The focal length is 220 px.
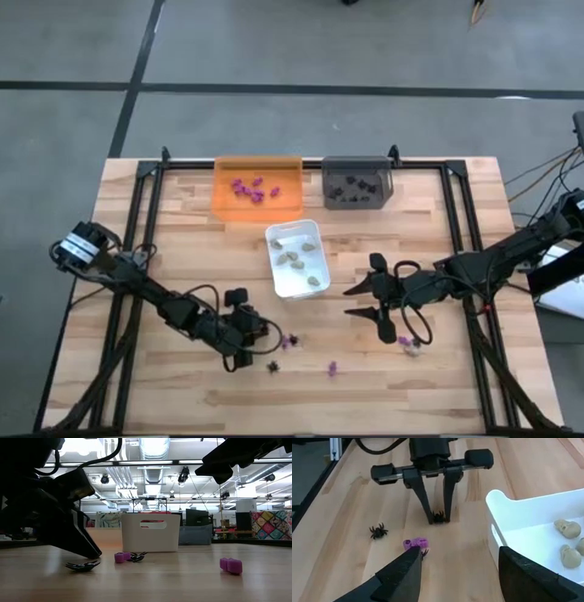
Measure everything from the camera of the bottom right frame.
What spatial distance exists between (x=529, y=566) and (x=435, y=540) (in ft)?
0.823

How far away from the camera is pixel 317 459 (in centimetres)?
232.4

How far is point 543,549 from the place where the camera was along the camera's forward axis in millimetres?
294

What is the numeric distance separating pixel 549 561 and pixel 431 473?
0.204 m

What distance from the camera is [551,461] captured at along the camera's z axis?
450mm

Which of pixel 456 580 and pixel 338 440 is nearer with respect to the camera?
pixel 456 580

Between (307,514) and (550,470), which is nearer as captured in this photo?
(307,514)

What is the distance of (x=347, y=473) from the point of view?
483 millimetres

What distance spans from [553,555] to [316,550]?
336 mm

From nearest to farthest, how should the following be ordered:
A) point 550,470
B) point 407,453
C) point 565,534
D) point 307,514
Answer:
point 565,534 < point 307,514 < point 550,470 < point 407,453

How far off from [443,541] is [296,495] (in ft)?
6.457

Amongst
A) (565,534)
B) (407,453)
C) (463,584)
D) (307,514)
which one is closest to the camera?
(463,584)

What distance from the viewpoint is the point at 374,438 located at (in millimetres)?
592

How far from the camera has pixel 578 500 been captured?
12.05 inches

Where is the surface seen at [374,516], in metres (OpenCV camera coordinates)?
(-0.107, -0.006, 0.378)

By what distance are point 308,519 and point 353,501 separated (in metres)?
0.079

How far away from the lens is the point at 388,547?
328mm

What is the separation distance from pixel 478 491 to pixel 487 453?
8.9 cm

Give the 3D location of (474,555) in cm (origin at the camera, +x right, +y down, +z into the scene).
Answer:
(5.0, 4.8, 30.4)

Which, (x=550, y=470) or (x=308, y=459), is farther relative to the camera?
(x=308, y=459)

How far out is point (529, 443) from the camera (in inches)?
19.92

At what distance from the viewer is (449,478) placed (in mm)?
330

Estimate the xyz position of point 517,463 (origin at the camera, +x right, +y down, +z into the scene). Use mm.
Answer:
(162, -115, 453)
